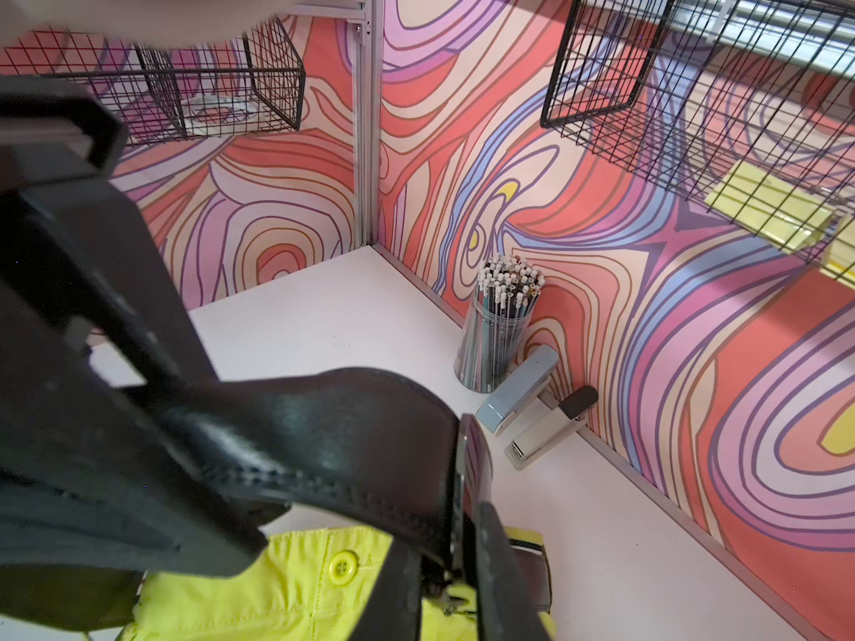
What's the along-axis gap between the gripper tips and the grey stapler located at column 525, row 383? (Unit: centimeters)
about 36 cm
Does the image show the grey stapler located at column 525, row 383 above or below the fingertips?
above
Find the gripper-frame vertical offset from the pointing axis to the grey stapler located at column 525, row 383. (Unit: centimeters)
down: 22 cm
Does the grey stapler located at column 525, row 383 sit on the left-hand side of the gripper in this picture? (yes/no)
no
